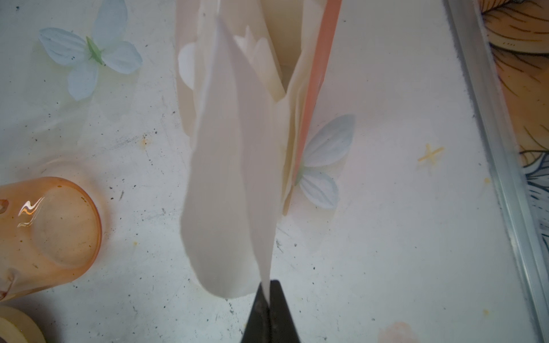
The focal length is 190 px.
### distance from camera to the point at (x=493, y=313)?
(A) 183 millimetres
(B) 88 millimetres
(A)

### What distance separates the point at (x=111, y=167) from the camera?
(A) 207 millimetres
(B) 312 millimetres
(A)

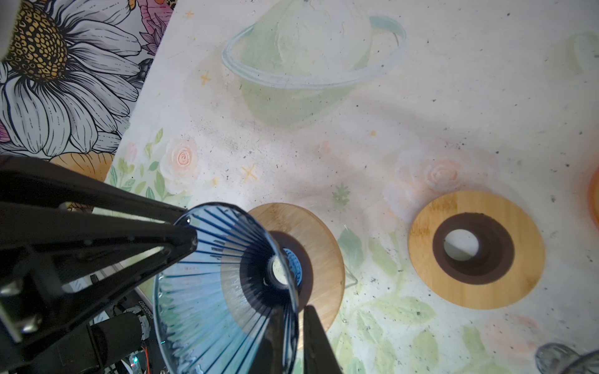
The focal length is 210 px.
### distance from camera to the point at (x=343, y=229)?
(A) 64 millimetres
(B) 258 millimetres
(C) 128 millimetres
(B)

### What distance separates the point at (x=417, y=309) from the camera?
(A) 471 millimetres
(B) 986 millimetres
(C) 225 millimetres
(C)

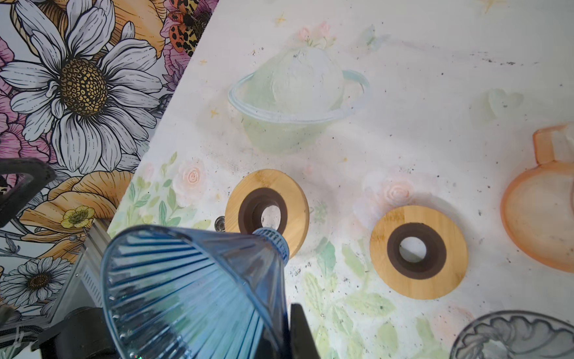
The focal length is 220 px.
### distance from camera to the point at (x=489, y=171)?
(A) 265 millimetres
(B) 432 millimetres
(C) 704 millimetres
(A)

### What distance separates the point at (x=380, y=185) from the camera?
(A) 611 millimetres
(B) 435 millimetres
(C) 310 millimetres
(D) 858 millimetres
(C)

